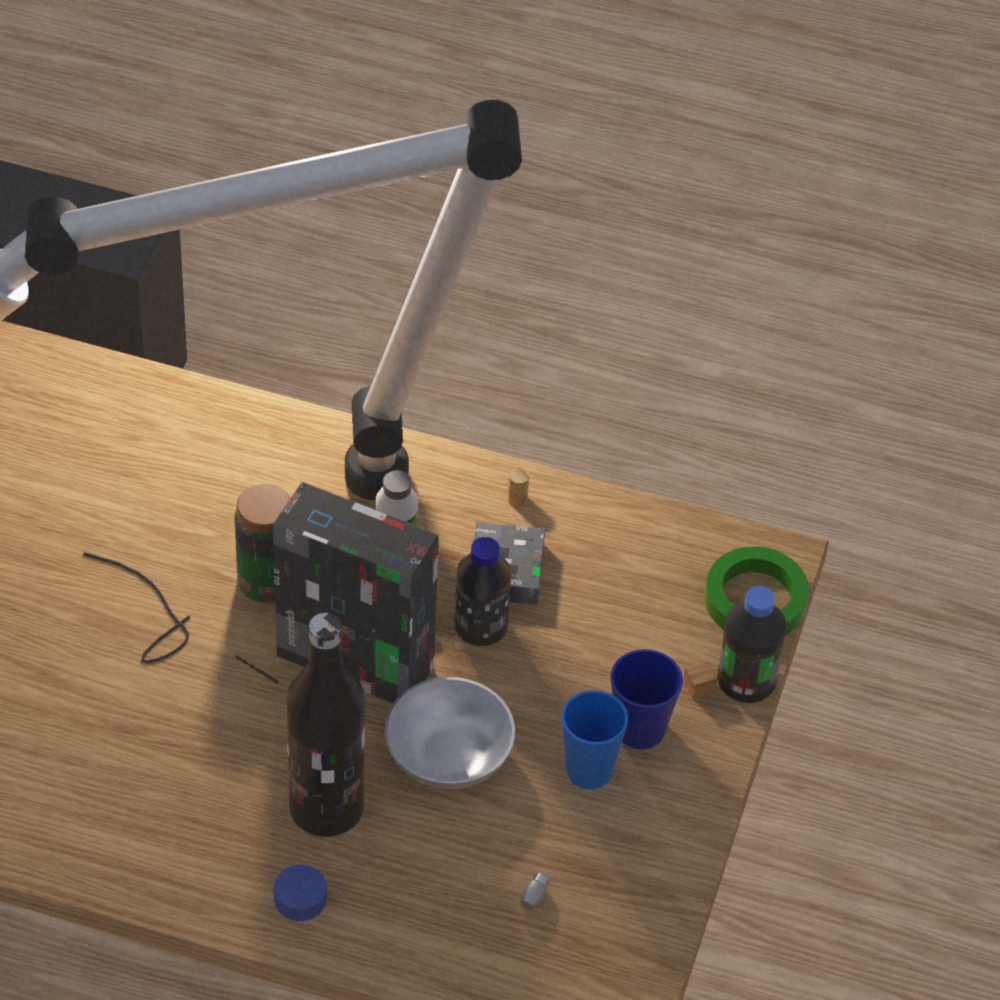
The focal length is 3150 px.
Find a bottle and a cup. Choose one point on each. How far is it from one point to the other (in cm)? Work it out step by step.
Bottle: at (326, 737), depth ≈ 304.7 cm
Cup: at (646, 694), depth ≈ 327.6 cm
Offset in the image plane ≈ 32.1 cm
Depth offset = 327.6 - 304.7 = 22.9 cm
Distance = sqrt(offset in the image plane^2 + depth offset^2) = sqrt(32.1^2 + 22.9^2) = 39.4 cm
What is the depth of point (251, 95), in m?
5.03
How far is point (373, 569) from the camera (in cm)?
313.1
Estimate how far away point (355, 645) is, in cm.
324.2
